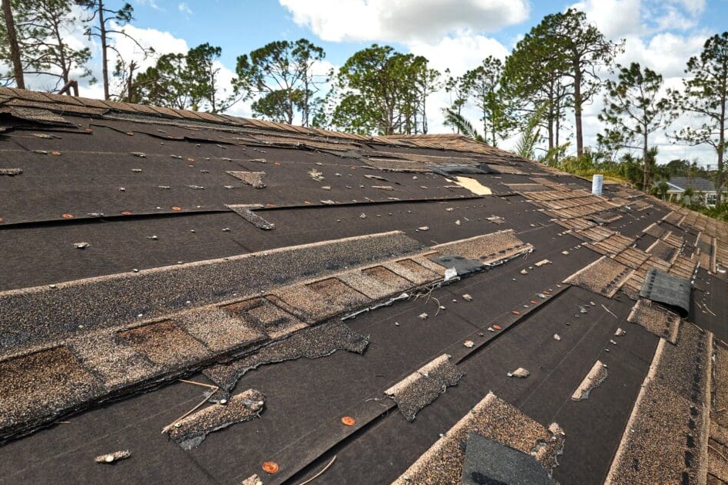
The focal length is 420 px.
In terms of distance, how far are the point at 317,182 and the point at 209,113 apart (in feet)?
9.34

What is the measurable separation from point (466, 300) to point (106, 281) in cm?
159

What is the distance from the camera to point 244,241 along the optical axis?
2.17 meters

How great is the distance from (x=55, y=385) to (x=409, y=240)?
6.88ft

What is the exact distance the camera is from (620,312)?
8.36 ft

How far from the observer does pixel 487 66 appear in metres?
36.1

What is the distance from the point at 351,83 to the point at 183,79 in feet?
43.5

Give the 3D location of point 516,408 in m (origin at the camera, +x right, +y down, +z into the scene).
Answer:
(0.52, 0.56, 1.41)

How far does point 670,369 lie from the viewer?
1.99m

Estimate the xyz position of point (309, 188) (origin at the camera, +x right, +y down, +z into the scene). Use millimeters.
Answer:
(-437, -429, 3369)

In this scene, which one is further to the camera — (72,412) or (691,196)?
(691,196)

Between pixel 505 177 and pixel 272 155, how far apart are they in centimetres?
384

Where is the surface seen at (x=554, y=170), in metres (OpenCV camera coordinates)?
(4.31, -1.63, 9.45)

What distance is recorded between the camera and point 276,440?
1042 mm

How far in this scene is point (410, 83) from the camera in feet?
114

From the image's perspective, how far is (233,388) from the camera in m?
1.16

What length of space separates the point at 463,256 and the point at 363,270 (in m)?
0.90

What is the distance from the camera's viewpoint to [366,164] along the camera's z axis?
16.1 ft

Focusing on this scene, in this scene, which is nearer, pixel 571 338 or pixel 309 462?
pixel 309 462

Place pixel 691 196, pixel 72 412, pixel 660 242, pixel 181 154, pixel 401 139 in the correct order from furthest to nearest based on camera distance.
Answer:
1. pixel 691 196
2. pixel 401 139
3. pixel 660 242
4. pixel 181 154
5. pixel 72 412

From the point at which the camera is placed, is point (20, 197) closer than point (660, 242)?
Yes

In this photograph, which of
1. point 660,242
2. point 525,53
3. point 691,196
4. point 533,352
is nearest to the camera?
point 533,352

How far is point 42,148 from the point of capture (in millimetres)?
2767
